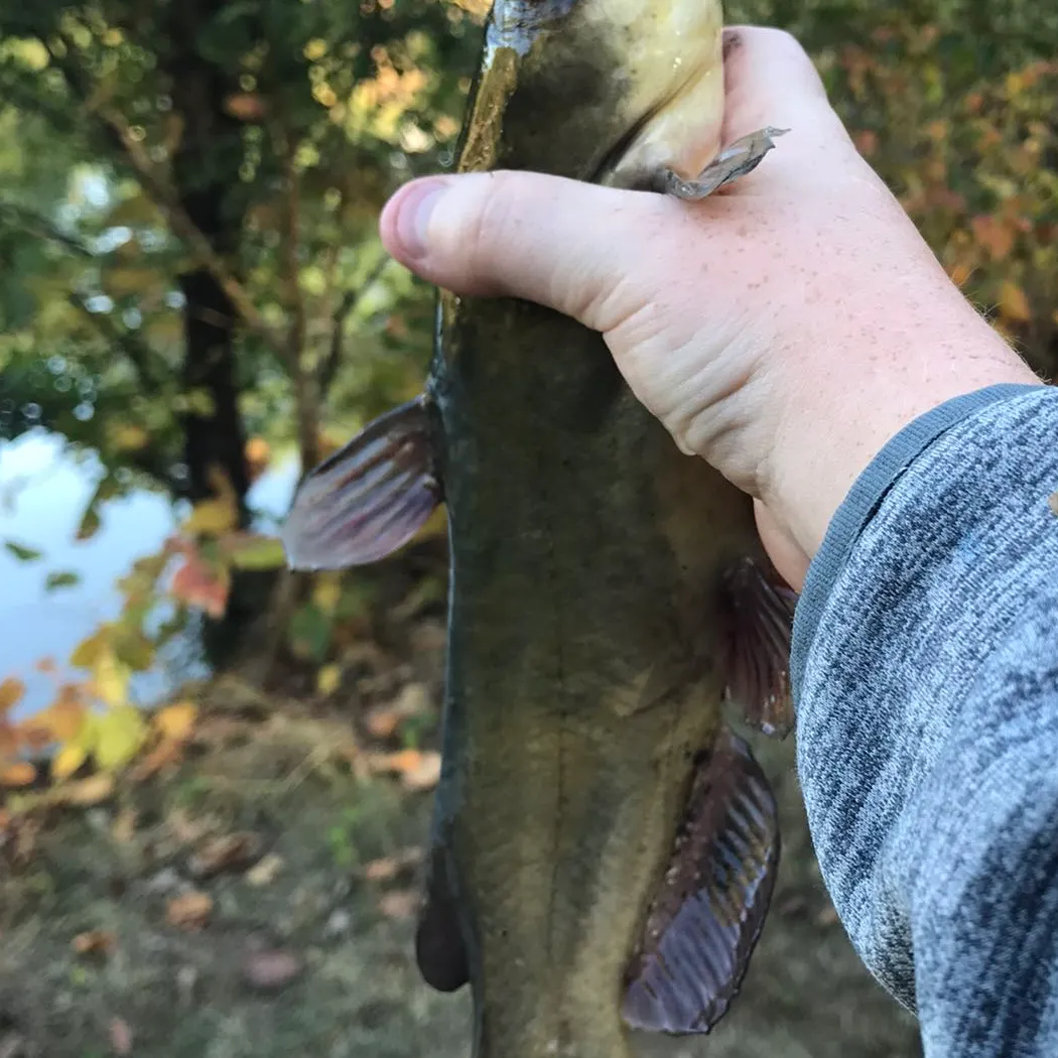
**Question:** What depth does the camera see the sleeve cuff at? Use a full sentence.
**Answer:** The sleeve cuff lies at roughly 13.9 inches from the camera.

